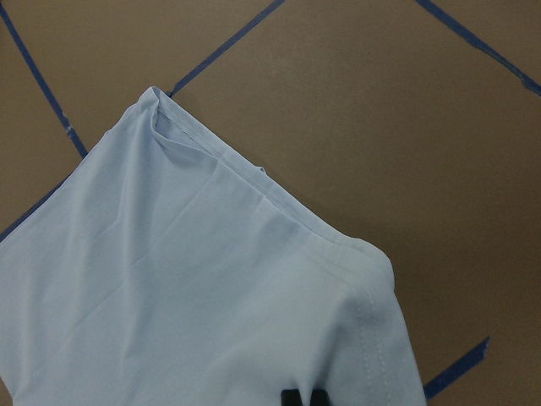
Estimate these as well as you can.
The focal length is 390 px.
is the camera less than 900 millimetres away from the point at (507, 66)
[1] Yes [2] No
1
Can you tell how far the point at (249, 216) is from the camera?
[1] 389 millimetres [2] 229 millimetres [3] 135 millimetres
1
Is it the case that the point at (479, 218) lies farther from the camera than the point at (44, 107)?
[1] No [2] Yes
1
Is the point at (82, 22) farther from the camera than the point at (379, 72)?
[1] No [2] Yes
2
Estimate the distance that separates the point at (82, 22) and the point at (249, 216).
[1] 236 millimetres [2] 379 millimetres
2
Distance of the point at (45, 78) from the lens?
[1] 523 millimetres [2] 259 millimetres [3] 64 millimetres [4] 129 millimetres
1
